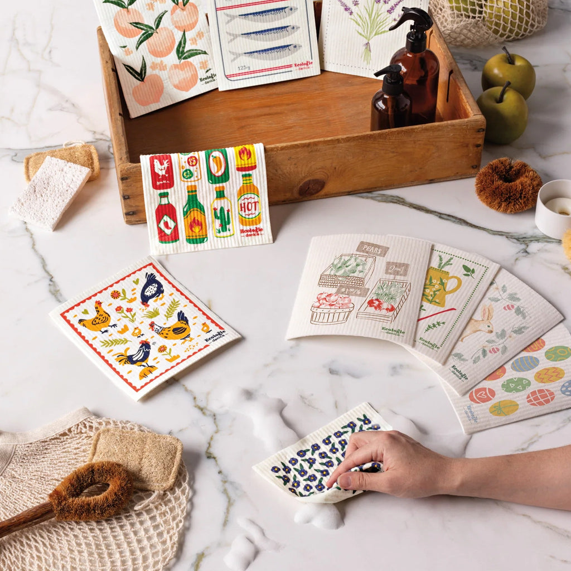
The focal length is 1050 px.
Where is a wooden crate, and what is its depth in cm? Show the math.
Pixel: (303, 134)
Endpoints: (111, 134), (482, 134)
Apparent span = 482 - 111 = 371 px
Real span ≈ 51.0 cm
Distance from the camera = focal length · real span / apparent span = 1050 · 51.0 / 371 = 144.3 cm
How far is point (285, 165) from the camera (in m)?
1.368
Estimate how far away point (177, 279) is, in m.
1.328
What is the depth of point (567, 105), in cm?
156.3
